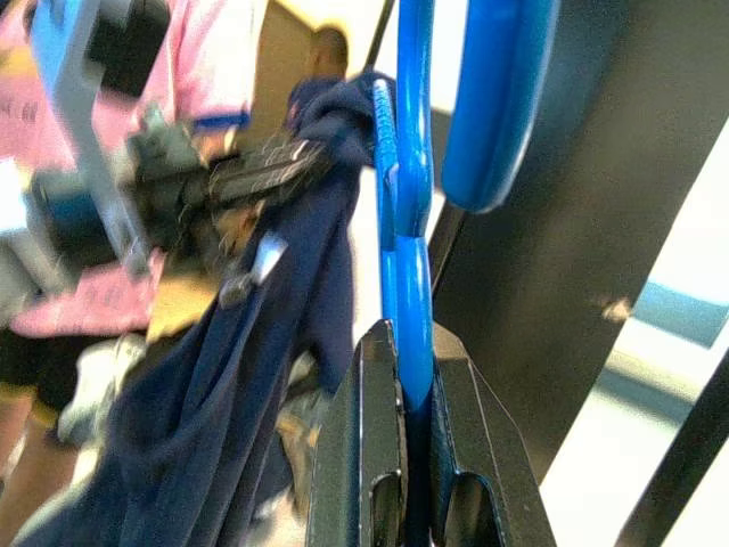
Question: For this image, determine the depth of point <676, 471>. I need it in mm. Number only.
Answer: 917

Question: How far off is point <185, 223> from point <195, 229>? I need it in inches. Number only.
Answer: 0.2

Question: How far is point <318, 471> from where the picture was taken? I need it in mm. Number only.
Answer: 66

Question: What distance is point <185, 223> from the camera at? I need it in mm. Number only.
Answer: 222

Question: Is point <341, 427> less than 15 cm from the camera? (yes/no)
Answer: Yes.

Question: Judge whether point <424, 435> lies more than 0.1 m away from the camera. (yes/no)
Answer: No.

